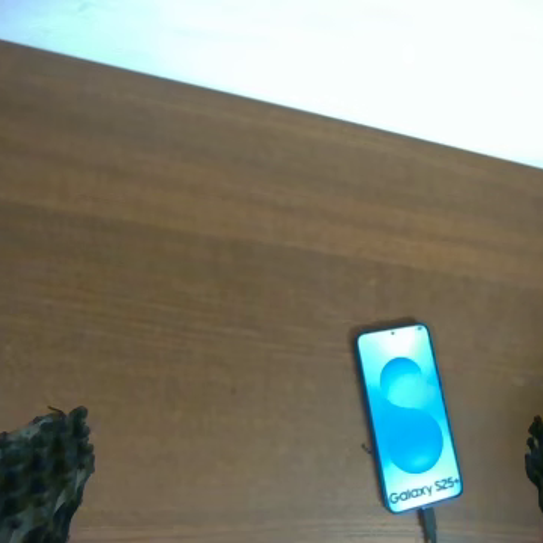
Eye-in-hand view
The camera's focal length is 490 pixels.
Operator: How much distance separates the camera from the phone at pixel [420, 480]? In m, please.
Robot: 0.432 m.
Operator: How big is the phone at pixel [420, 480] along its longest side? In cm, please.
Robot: 15.7 cm.
